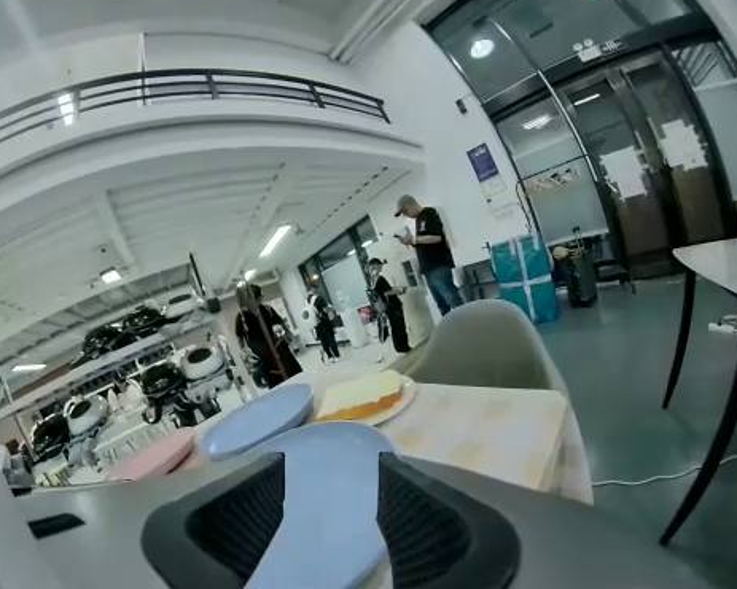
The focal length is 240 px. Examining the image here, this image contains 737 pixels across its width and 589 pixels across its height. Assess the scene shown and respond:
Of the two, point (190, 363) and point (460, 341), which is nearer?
point (460, 341)

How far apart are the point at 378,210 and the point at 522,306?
2.863m

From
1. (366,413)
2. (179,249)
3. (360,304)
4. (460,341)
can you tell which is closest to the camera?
(366,413)

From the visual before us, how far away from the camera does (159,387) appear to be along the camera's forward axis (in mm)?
1074

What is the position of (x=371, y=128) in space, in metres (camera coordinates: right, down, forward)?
(0.090, -1.985, 2.696)

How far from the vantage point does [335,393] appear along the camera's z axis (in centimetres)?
37.3

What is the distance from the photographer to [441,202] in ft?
11.592

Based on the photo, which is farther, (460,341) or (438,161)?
(438,161)

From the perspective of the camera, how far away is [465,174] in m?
3.208

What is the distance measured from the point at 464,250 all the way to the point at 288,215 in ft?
9.321

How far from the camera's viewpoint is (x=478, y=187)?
314.8 cm

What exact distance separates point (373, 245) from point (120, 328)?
11.630 feet

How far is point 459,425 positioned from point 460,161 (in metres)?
3.757

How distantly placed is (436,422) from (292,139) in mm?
2462

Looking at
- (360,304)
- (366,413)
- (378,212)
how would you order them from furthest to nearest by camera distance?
1. (360,304)
2. (378,212)
3. (366,413)

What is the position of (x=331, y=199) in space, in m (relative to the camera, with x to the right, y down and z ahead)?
(-0.603, -1.671, 4.155)

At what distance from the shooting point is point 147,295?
1487mm

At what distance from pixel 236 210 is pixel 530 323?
3.473 meters

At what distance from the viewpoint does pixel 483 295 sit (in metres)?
3.426

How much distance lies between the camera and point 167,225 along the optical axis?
2.321m

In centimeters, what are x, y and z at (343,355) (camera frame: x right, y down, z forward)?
(-47.7, 117.7, 451.8)

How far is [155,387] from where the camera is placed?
106.3cm

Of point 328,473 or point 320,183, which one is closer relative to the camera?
point 328,473
